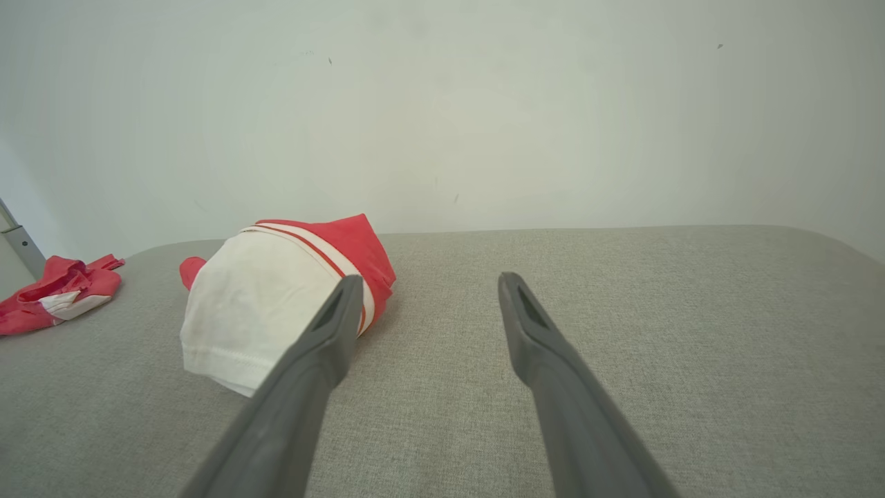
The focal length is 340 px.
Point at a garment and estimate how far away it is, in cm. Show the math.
Location: (263, 284)
Edge pixels: (182, 347), (377, 238)
Size in the image = √((377 − 182)² + (347 − 238)²) = 223 px
Physical size ≈ 15.4 cm
Depth = focal length × physical size / size in the image = 340 × 15.4 / 223 = 23.5 cm
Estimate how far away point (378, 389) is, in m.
0.234
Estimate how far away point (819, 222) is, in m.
0.519
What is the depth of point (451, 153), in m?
0.599
